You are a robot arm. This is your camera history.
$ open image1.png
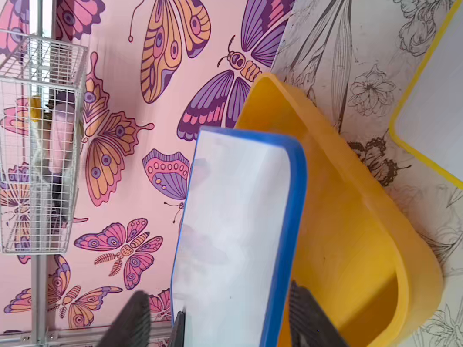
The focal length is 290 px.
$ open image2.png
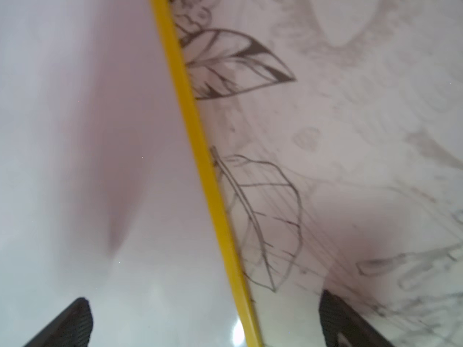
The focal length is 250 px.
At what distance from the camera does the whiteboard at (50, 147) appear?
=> 11.5 cm
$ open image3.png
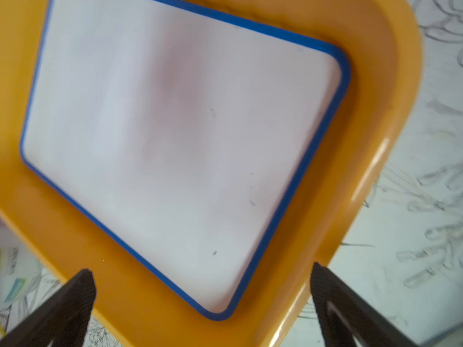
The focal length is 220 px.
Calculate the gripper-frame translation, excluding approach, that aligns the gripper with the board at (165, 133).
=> left: 3.3 cm, then up: 1.8 cm
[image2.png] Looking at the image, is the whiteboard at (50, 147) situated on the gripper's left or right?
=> left
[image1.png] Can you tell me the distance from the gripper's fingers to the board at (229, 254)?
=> 7.9 cm
